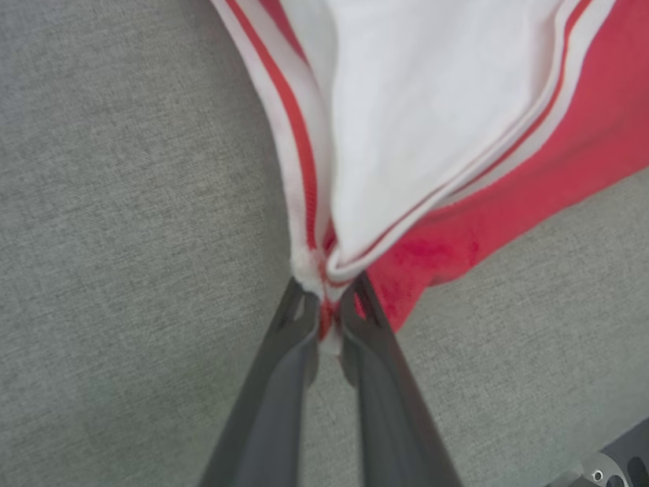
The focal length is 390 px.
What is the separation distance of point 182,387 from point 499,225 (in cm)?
13.3

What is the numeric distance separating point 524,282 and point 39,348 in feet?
0.59

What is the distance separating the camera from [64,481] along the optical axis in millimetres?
122

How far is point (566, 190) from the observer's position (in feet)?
0.52

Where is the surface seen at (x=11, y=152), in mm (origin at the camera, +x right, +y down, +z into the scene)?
(-104, -30, 121)

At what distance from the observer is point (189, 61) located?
0.13 m

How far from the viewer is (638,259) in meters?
0.17

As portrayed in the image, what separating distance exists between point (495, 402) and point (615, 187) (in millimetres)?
108

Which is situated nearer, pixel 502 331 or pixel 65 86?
pixel 65 86

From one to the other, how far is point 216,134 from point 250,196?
0.98 inches

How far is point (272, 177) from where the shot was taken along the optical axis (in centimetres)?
13.7

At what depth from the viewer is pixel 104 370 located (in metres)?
0.12

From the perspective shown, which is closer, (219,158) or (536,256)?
(219,158)

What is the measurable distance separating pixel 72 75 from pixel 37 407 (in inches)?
4.42

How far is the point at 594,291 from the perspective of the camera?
0.549ft

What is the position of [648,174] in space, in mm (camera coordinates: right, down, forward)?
(148, -32, 173)

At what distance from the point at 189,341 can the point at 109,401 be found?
0.108 feet

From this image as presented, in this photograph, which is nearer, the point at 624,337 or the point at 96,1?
the point at 96,1

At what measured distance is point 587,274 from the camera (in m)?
0.17

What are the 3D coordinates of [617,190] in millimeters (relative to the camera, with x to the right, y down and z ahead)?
(129, -24, 169)

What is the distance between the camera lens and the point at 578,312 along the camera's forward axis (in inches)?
6.53
